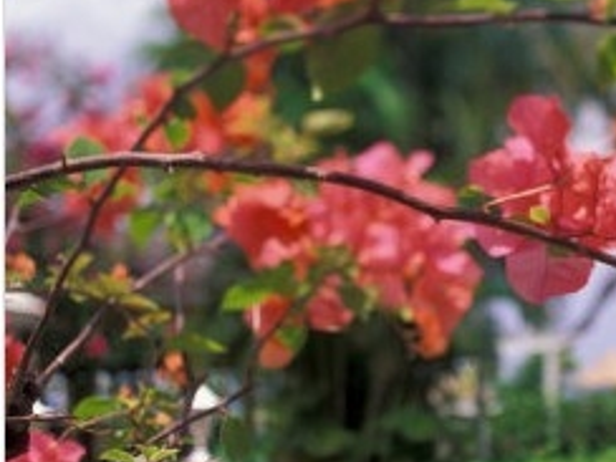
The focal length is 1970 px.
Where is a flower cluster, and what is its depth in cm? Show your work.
Position in the image: (352, 253)
Edges: (215, 220), (475, 263)
Size in the image = sqrt((475 - 215)^2 + (263 - 220)^2) = 264 px
True size: about 14.8 cm
Distance = focal length * true size / size in the image = 1970 * 14.8 / 264 = 110.4 cm
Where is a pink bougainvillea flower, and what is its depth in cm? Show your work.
Position in the image: (561, 198)
Edges: (526, 299), (569, 119)
Size in the image = sqrt((569 - 526)^2 + (299 - 119)^2) = 185 px
True size: about 7.1 cm
Distance = focal length * true size / size in the image = 1970 * 7.1 / 185 = 75.6 cm
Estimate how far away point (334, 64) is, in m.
0.783
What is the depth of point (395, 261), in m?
1.138
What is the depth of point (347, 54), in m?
0.782
